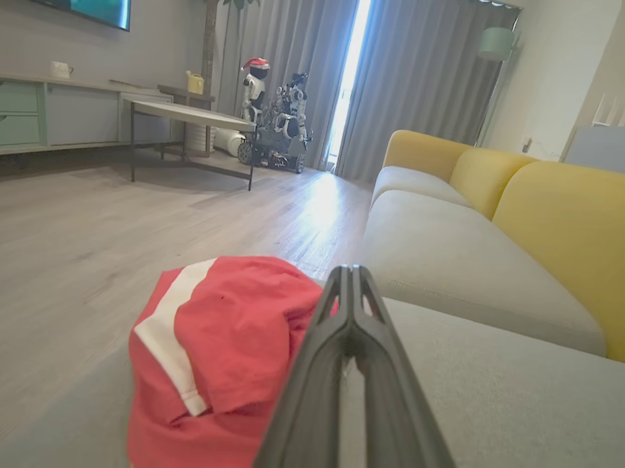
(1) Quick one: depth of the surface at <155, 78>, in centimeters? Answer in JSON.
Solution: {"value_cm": 286.8}
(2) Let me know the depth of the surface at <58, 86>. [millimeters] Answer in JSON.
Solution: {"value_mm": 1767}
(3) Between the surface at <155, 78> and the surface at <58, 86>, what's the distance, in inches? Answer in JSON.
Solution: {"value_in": 48.4}
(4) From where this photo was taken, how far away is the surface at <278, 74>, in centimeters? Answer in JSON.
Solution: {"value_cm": 373.0}
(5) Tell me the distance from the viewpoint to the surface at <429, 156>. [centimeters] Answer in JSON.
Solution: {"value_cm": 278.5}
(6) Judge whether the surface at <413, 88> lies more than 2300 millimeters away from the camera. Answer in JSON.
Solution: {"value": true}
